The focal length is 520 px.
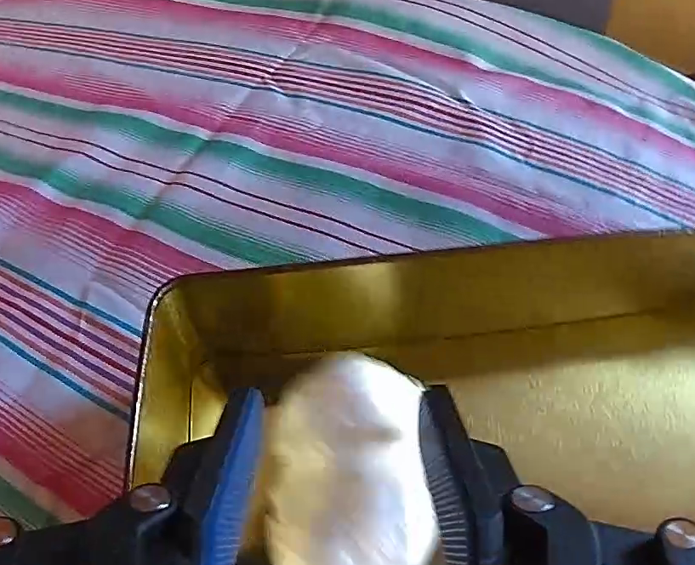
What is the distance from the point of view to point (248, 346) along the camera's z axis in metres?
0.173

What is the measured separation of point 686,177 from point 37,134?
1.196 feet

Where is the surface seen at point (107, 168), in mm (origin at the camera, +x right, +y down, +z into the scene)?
(-119, -55, 236)

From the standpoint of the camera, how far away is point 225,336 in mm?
167

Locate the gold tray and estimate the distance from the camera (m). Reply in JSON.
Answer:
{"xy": [606, 292], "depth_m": 0.175}

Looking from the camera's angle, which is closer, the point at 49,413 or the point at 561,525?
the point at 561,525

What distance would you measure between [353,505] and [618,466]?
0.103m

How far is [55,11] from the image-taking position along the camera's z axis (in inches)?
13.06

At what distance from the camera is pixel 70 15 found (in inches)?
12.79

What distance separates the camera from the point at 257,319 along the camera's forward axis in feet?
0.527

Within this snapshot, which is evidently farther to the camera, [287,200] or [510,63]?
[510,63]

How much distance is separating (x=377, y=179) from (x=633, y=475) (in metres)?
0.164

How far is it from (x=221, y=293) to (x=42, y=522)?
0.107 metres

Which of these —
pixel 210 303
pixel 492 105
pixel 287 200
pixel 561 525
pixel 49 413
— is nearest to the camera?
pixel 561 525

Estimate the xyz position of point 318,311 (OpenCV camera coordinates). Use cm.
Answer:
(-0.9, 0.9, 16.1)

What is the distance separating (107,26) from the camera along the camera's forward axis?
31.1 centimetres

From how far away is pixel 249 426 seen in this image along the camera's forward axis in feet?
0.343

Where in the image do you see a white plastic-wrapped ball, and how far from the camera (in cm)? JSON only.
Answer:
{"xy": [341, 492], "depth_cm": 12.5}

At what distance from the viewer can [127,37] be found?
0.302 m
